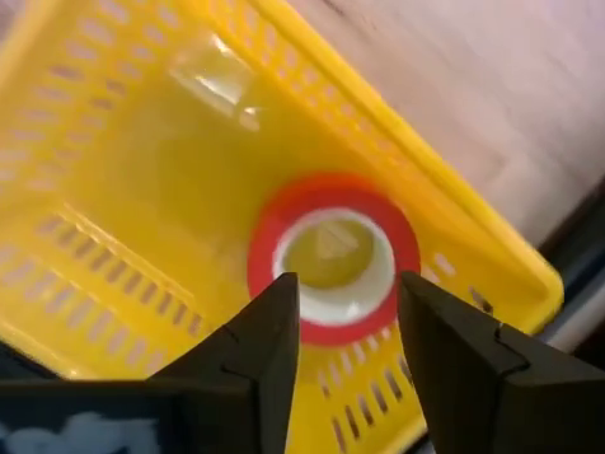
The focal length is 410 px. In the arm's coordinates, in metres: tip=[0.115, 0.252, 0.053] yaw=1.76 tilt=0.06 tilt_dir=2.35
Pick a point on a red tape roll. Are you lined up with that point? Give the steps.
Red tape roll: pixel (322, 192)
Going straight down, the gripper lands at: (336, 227)
Offset right in the image ≈ -0.007 m
Offset up in the image ≈ 0.018 m
Image right, in the arm's axes = (cos(yaw), sin(yaw)) = (cos(1.76), sin(1.76)) = (-0.188, 0.982)
Image up, in the arm's axes = (-sin(yaw), cos(yaw)) = (-0.982, -0.188)
Move = offset right * image right + offset up * image up = -0.007 * (-0.188, 0.982) + 0.018 * (-0.982, -0.188) = (-0.016, -0.010) m
New position = tip + move = (0.115, 0.252) + (-0.016, -0.010) = (0.099, 0.242) m
Distance to move = sqrt((-0.016)^2 + (-0.010)^2) = 0.019 m
Lined up (within 0.02 m)? 0.019 < 0.02, so yes
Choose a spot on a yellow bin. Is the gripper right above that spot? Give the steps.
Yellow bin: pixel (160, 104)
Going straight down, the gripper lands at: (336, 227)
Offset right in the image ≈ -0.065 m
Offset up in the image ≈ 0.046 m
Image right, in the arm's axes = (cos(yaw), sin(yaw)) = (cos(1.76), sin(1.76)) = (-0.188, 0.982)
Image up, in the arm's axes = (-sin(yaw), cos(yaw)) = (-0.982, -0.188)
Move = offset right * image right + offset up * image up = -0.065 * (-0.188, 0.982) + 0.046 * (-0.982, -0.188) = (-0.033, -0.072) m
New position = tip + move = (0.115, 0.252) + (-0.033, -0.072) = (0.082, 0.180) m
Distance to move = sqrt((-0.033)^2 + (-0.072)^2) = 0.079 m
Lined up (within 0.02 m)? 0.079 >= 0.02, so no
